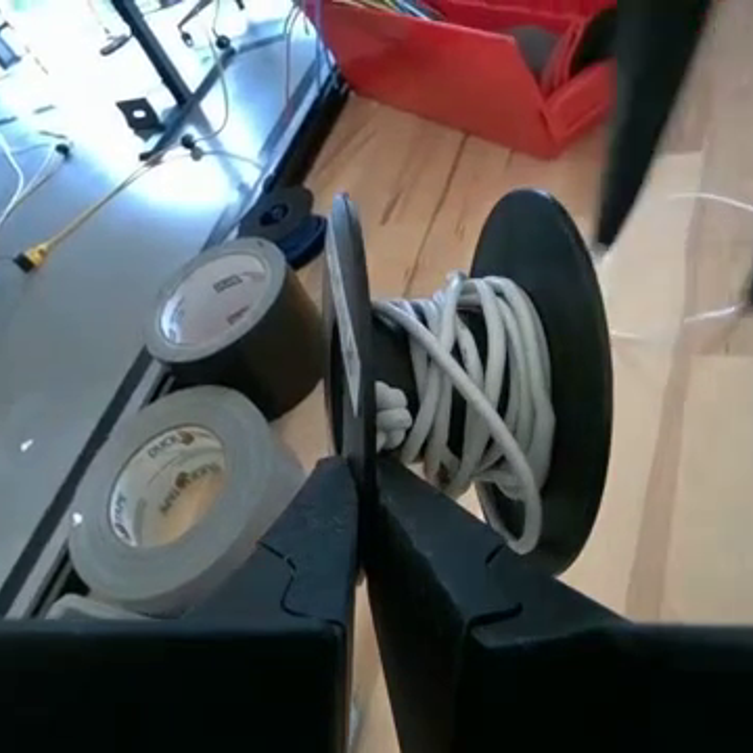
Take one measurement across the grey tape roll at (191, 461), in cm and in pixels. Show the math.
Real size: about 13.8 cm
Edges: (101, 599), (249, 402)
Size in the image = sqrt((249 - 101)^2 + (599 - 402)^2) = 246 px
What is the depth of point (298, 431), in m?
0.45
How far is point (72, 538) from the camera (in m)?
0.41
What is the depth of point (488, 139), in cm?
53.5
